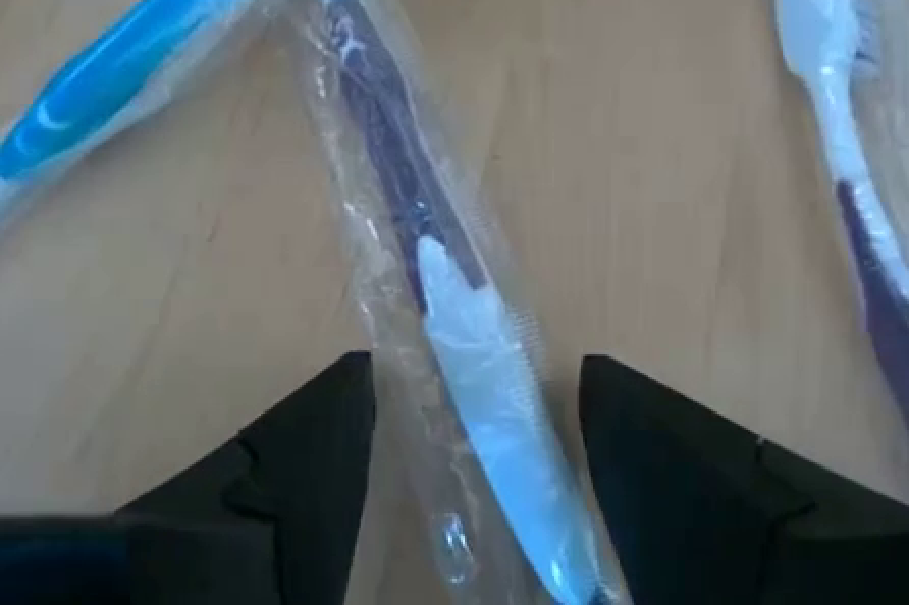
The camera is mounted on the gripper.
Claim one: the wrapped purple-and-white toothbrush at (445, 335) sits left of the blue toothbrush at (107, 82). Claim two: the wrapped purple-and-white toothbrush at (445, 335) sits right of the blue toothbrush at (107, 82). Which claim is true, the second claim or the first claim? The second claim.
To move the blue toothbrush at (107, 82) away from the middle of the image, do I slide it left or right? Left.
